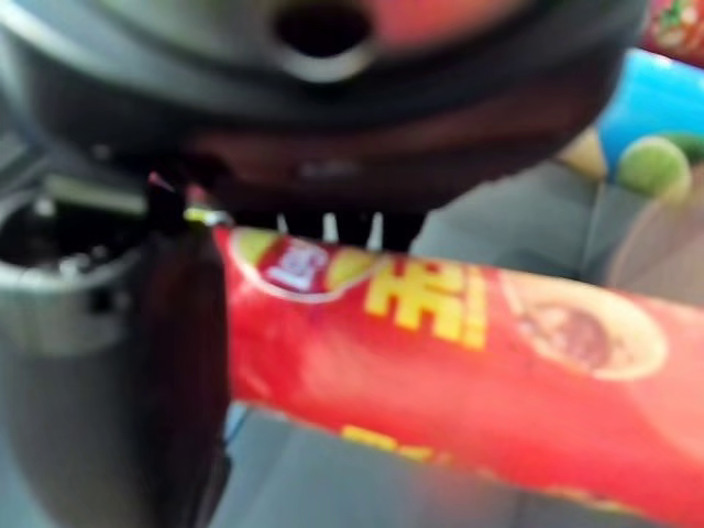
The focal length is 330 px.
Tell me how far into the scene point (359, 328) sits, measured from the camera. Report lengths in cm. No need to be exact.
=> 8 centimeters
From the camera, how far is point (695, 432)? Report lengths in cm. No need to be exact.
=> 6 centimeters
How far is point (359, 328) from point (237, 146)? Report lengths in cm. No need to be exact.
=> 5 centimeters
How far would I have to move to get from point (695, 432) to point (334, 408) in a straight line? Report lengths in cm. No need to be exact.
=> 7 centimeters
Are the camera and point (237, 146) separated by more than 2.3 centimeters?
=> yes
How far back from the lens is point (334, 408)? Report lengths in cm. No need to be exact.
=> 8 centimeters
